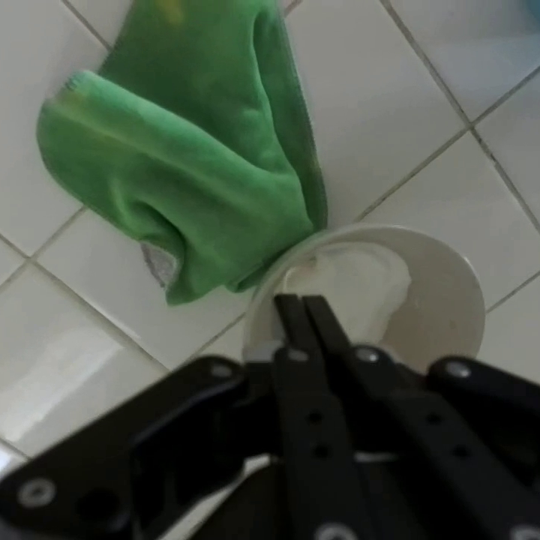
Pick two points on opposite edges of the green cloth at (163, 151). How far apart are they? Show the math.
True span: about 13.2 cm
Edges: (56, 179), (307, 114)
Span in pixels = sqrt((307 - 56)^2 + (179 - 114)^2) = 259 px
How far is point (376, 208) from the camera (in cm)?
31.2
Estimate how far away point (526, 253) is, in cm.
33.4
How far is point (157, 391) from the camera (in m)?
0.112
